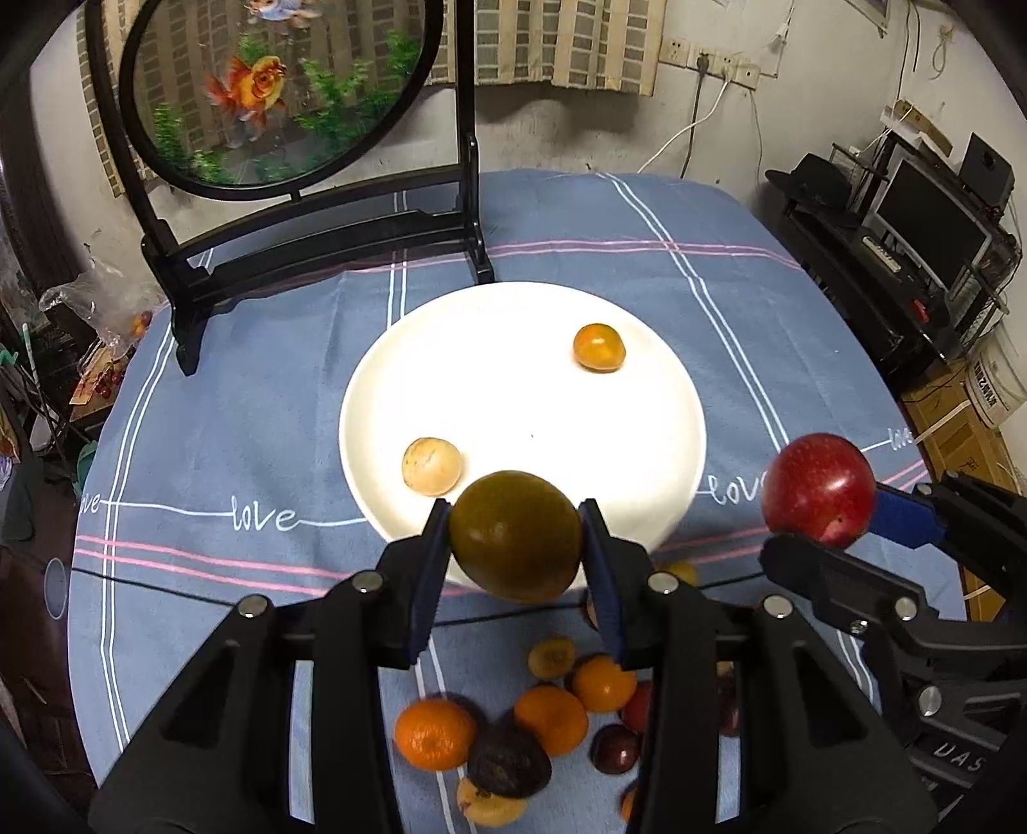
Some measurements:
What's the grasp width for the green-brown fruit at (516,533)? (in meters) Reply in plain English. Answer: The width of the green-brown fruit at (516,533) is 0.036 meters.
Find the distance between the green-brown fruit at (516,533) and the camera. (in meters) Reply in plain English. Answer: The distance from the camera to the green-brown fruit at (516,533) is 0.097 meters.
